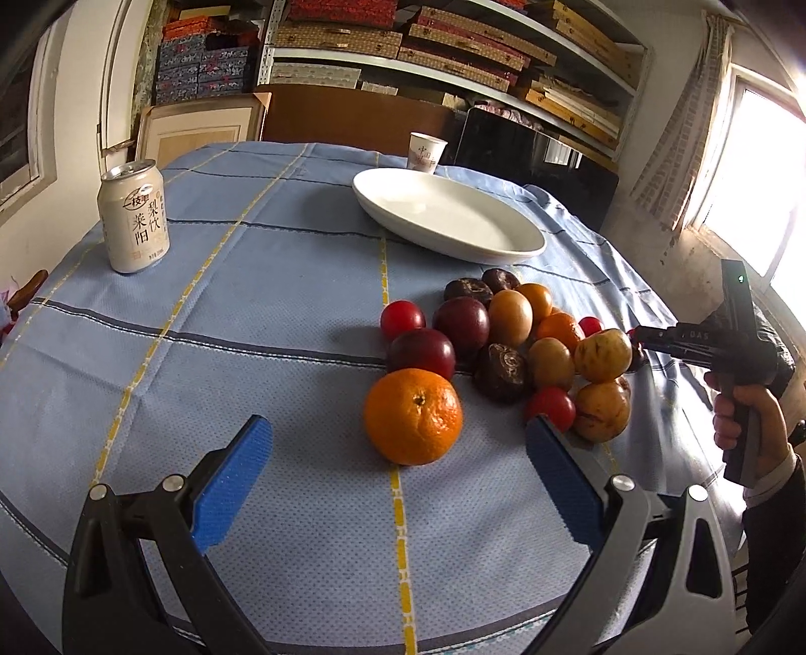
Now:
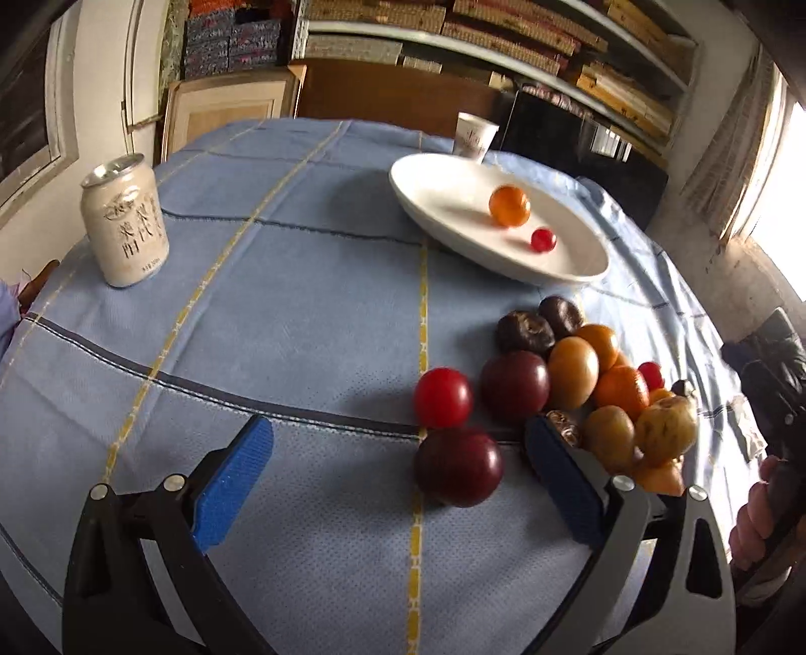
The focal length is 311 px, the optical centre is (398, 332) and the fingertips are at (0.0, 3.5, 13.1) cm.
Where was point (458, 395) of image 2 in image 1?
[413, 319]
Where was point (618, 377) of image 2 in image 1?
[554, 321]
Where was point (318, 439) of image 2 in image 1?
[307, 369]
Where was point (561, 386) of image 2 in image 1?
[500, 324]
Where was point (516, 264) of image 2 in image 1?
[459, 243]
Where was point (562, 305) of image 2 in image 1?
[501, 274]
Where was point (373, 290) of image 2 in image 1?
[343, 271]
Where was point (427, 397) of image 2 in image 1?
[388, 320]
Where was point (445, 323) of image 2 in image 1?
[403, 292]
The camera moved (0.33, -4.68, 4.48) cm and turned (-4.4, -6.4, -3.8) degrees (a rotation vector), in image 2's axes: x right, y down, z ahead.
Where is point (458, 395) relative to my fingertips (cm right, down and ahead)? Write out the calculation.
Same point in image 1: (413, 319)
Lens distortion: small
Corrected for the turn = (413, 319) rotated by (4.4, 6.4, 3.8) degrees = (450, 297)
Parallax in y = 297 - 395 = -98 px
Pixels from centre = 297 - 332 = -35 px
Depth = (focal length * move down - pixels from centre * move ahead) / parallax = (311 * (-4.68) - (-35) * 4.48) / (-98) = (-1455.48 - (-156.8)) / (-98) = -1298.68 / (-98) = 13.3 cm
Right of the camera = (x - centre x) * depth / focal length = (458 - 398) * 13.3 / 311 = 2.6 cm
Down from the camera = (y - centre y) * depth / focal length = (395 - 332) * 13.3 / 311 = 2.7 cm
From the fingertips = (right, down, depth) - fingertips = (2.6, 2.7, 13.3) - (0.0, 3.5, 13.1) = (2.6, -0.8, 0.2) cm
Would the fingertips close on that exact spot? maybe
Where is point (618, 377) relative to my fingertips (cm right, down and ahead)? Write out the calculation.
Same point in image 1: (554, 321)
Lens distortion: too large to triangulate
Depth ~ 16.6 cm
Right of the camera ~ 14.5 cm
Down from the camera ~ 3.0 cm
From the fingertips = (right, down, depth) - fingertips = (14.5, 3.0, 16.6) - (0.0, 3.5, 13.1) = (14.5, -0.5, 3.5) cm
Would the fingertips close on that exact spot? no
